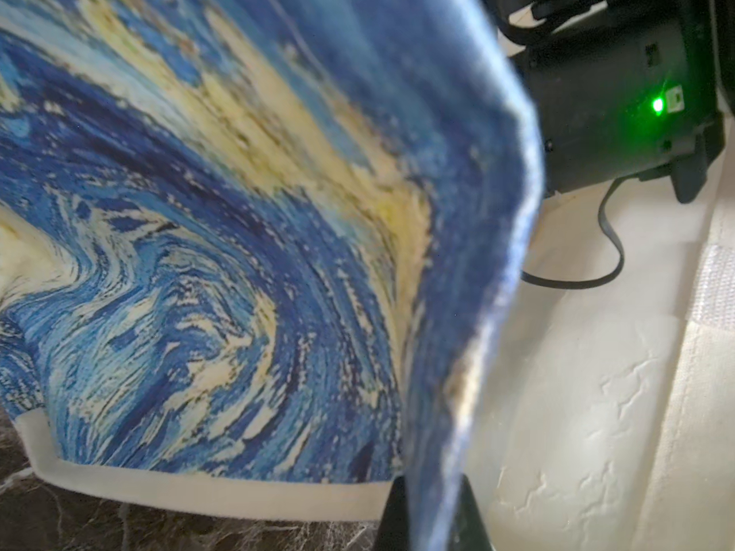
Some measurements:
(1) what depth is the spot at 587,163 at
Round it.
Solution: roughly 13cm
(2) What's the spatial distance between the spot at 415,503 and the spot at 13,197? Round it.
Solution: roughly 16cm
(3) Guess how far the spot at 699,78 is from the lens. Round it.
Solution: roughly 11cm
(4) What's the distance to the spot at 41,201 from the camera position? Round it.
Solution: roughly 14cm
